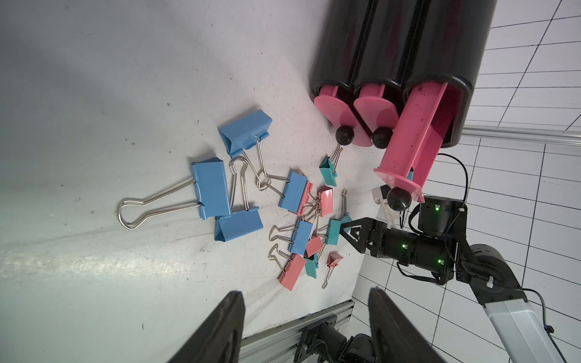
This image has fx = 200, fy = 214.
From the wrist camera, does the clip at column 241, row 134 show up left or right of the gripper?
left
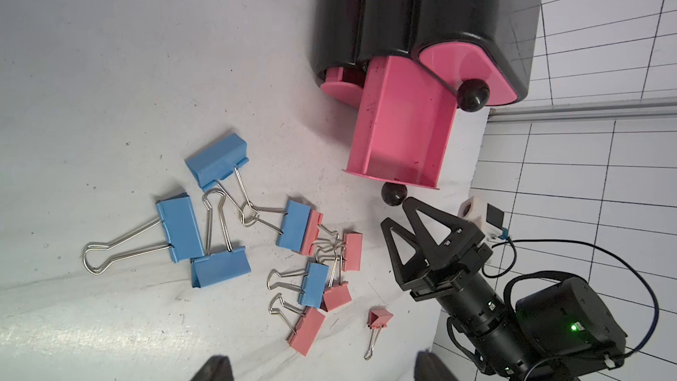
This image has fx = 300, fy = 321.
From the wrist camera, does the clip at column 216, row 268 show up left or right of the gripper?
left
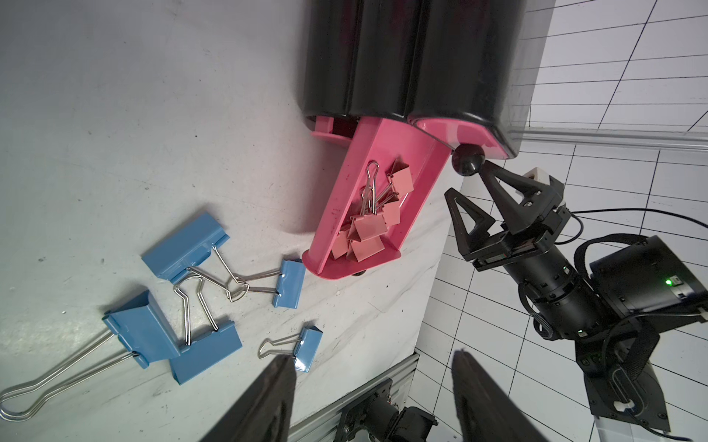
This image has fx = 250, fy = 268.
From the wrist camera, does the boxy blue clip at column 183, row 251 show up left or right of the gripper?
left
